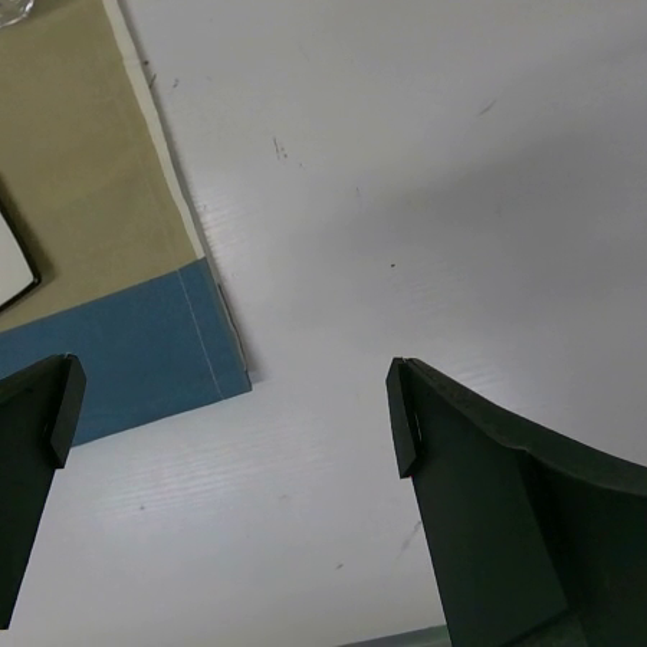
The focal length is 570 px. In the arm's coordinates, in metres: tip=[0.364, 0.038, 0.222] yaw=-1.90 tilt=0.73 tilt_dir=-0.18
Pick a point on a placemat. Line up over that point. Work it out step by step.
Placemat: at (69, 173)
Spot straight below the gripper: (291, 279)
Offset right in the image ≈ -0.138 m
Offset up in the image ≈ 0.066 m
Image right, in the arm's axes = (cos(yaw), sin(yaw)) = (cos(-1.90), sin(-1.90)) = (-0.323, -0.946)
Image up, in the arm's axes = (-sin(yaw), cos(yaw)) = (0.946, -0.323)
Move = offset right × image right + offset up × image up = -0.138 × (-0.323, -0.946) + 0.066 × (0.946, -0.323) = (0.107, 0.109) m
Goal = tip + move = (0.364, 0.038) + (0.107, 0.109) = (0.471, 0.147) m
Length of the move = √(0.107² + 0.109²) = 0.153 m
Lined up before moving (within 0.02 m)? 0.153 ≥ 0.02, so no
